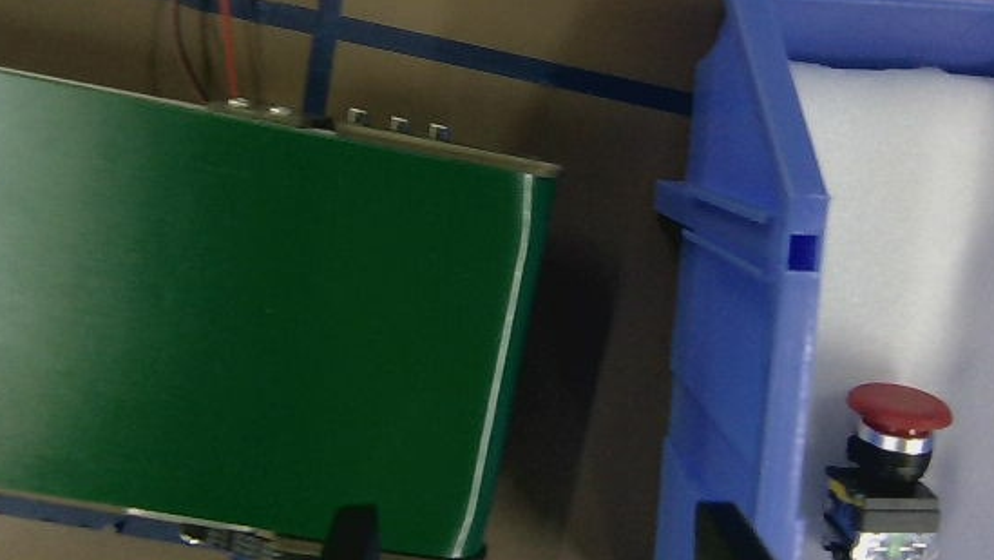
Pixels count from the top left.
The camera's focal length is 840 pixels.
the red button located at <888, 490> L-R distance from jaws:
0.156 meters right
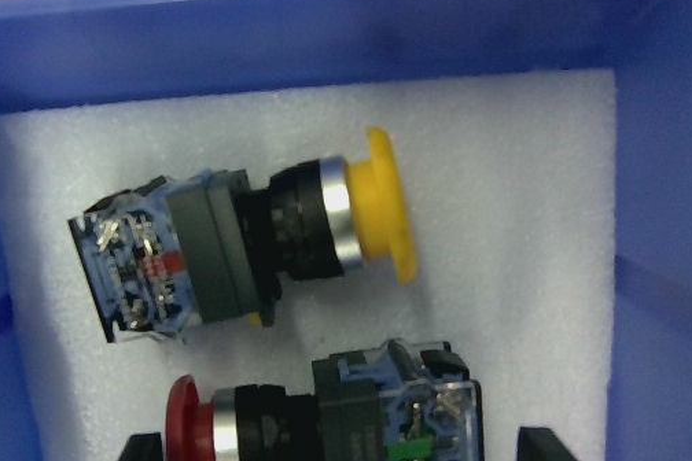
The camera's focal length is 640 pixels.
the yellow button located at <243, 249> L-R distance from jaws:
0.022 meters left
